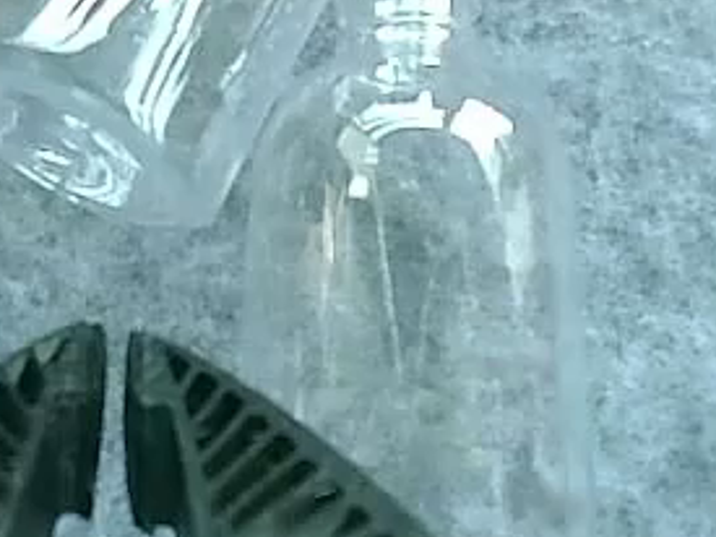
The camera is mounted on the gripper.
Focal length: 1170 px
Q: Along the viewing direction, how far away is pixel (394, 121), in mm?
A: 182 millimeters or so.
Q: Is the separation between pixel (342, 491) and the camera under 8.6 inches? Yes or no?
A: Yes
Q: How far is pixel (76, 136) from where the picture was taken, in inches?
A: 6.6 inches from the camera.
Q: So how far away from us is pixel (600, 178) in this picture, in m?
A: Its depth is about 0.188 meters.
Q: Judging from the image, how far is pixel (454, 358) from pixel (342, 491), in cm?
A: Estimated: 7.3 centimeters.
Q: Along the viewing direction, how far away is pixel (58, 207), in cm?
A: About 16.4 centimeters.
